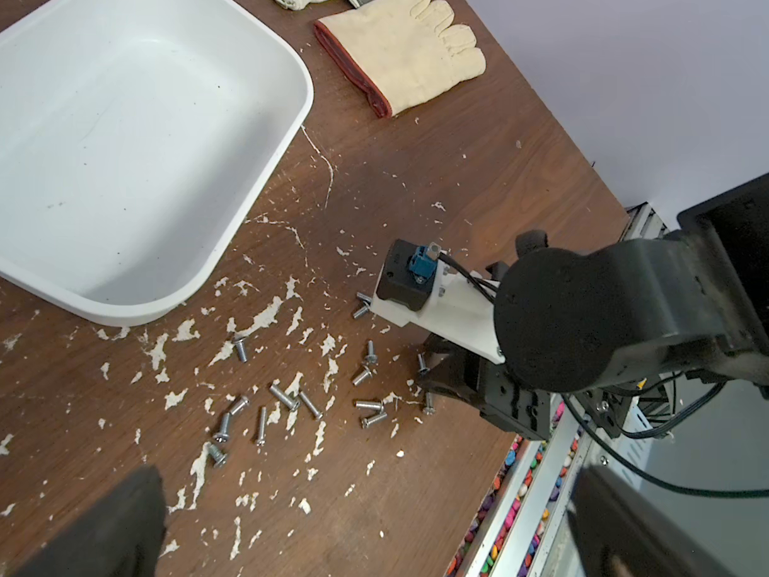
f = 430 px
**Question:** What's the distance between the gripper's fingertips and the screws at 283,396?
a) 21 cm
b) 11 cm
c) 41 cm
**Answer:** a)

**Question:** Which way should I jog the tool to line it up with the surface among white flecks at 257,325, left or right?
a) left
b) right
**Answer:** a)

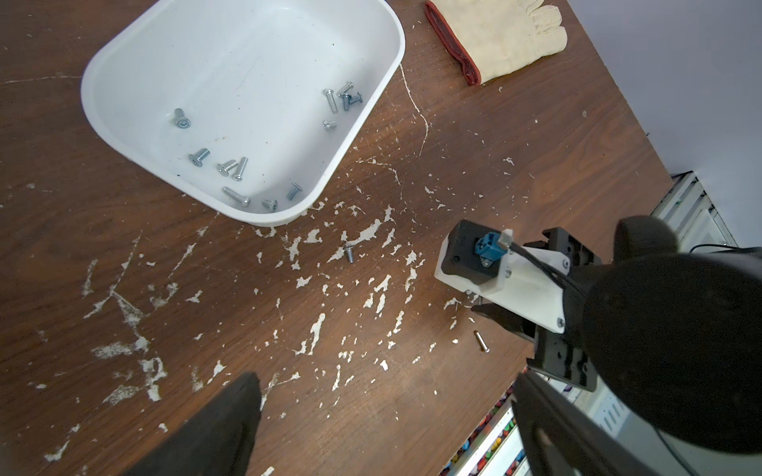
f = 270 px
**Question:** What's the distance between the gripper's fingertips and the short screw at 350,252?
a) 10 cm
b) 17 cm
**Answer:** b)

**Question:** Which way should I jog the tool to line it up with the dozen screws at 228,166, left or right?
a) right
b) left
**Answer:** b)

